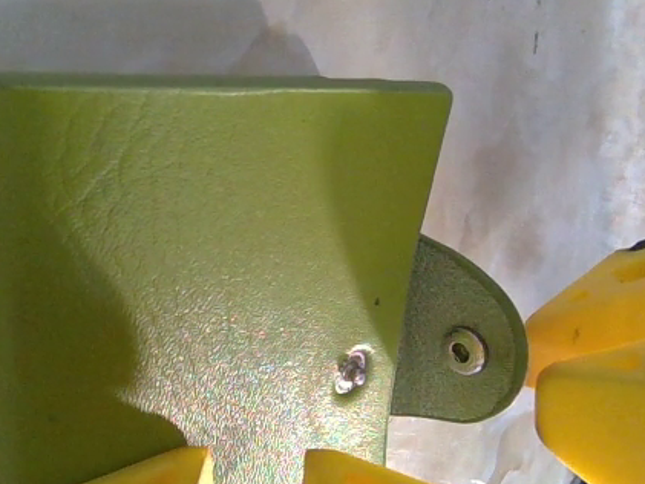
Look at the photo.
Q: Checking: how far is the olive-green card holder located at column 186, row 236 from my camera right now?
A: The photo places the olive-green card holder located at column 186, row 236 at a depth of 7.8 centimetres.
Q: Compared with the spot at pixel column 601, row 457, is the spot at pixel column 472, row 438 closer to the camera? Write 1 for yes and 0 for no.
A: 0
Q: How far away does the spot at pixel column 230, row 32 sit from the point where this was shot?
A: The distance from the camera to the spot at pixel column 230, row 32 comes out to 10.0 centimetres.
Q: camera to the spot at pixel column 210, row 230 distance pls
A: The spot at pixel column 210, row 230 sits 8.1 centimetres from the camera.
